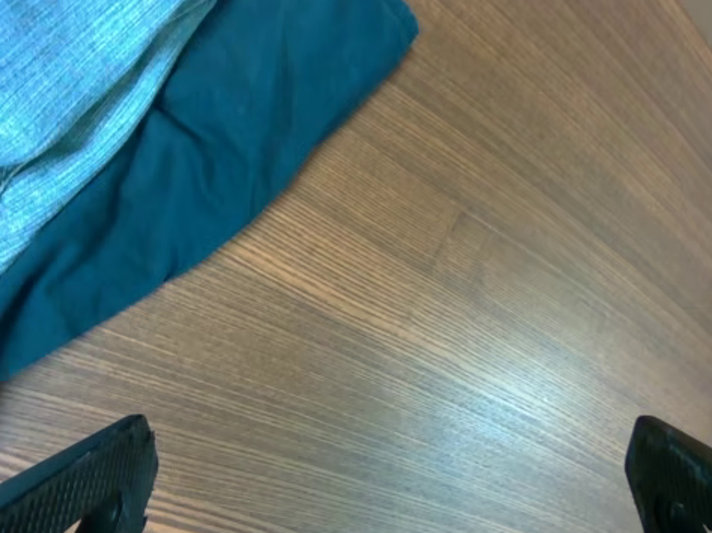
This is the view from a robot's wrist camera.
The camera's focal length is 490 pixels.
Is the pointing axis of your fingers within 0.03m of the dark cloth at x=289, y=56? No.
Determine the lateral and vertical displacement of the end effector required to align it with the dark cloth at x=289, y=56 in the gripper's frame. 0.053m to the left / 0.060m up.
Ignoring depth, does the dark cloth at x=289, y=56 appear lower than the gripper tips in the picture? No.
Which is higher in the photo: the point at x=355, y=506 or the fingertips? The fingertips.
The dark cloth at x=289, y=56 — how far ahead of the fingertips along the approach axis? 0.199m.
